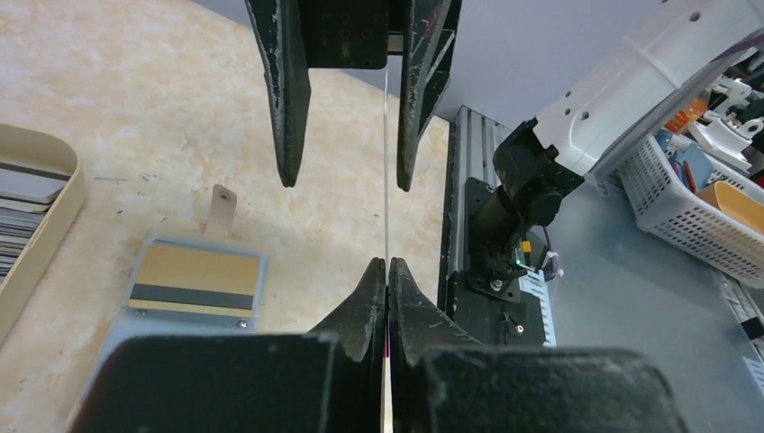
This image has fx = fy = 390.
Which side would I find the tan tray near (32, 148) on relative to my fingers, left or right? Hmm, left.
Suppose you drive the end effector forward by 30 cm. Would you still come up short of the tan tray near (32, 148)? No
